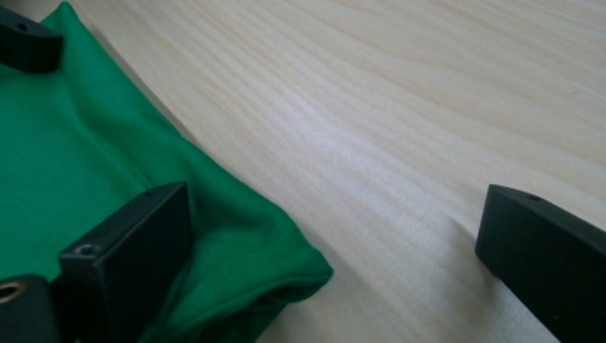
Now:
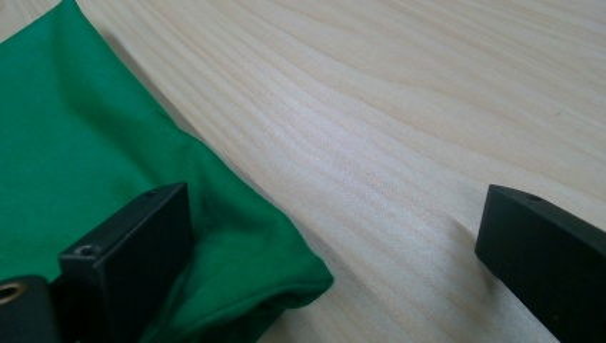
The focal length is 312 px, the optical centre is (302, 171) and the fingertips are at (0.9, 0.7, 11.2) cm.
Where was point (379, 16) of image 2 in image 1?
[400, 0]
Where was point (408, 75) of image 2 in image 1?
[429, 55]
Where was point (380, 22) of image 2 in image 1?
[401, 5]
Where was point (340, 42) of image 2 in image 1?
[363, 23]
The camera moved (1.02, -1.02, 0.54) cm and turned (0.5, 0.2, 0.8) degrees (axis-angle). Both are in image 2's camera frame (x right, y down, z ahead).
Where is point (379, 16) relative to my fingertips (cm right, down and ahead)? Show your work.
In image 1: (400, 0)
Lens distortion: small
Without the rotation = (400, 0) rotated by (-0.5, -0.2, -0.8) degrees = (396, 2)
Disparity in x = 396 - 379 = 17 px
Pixels from centre = 396 - 302 = 94 px
Depth = (focal length * move right - pixels from centre * move ahead) / disparity = (312 * 1.02 - 94 * 0.54) / 17 = (318.24 - 50.76) / 17 = 267.48 / 17 = 15.7 cm
Right of the camera = (x - centre x) * depth / focal length = (379 - 302) * 15.7 / 312 = 3.9 cm
Down from the camera = (y - centre y) * depth / focal length = (16 - 171) * 15.7 / 312 = -7.8 cm
Offset = (right, down, depth) - fingertips = (3.9, -7.8, 15.7) - (0.9, 0.7, 11.2) = (3.0, -8.5, 4.5) cm
Between the fingers? no
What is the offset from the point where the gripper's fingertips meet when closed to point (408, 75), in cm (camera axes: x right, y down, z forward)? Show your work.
In image 1: (429, 55)
Lens distortion: small
Without the rotation = (429, 55) rotated by (-0.5, -0.2, -0.8) degrees = (426, 57)
Disparity in x = 426 - 408 = 18 px
Pixels from centre = 426 - 302 = 124 px
Depth = (focal length * move right - pixels from centre * move ahead) / disparity = (312 * 1.02 - 124 * 0.54) / 18 = (318.24 - 66.96) / 18 = 251.28 / 18 = 14.0 cm
Right of the camera = (x - centre x) * depth / focal length = (408 - 302) * 14.0 / 312 = 4.8 cm
Down from the camera = (y - centre y) * depth / focal length = (75 - 171) * 14.0 / 312 = -4.3 cm
Offset = (right, down, depth) - fingertips = (4.8, -4.3, 14.0) - (0.9, 0.7, 11.2) = (3.9, -5.0, 2.8) cm
Between the fingers? no
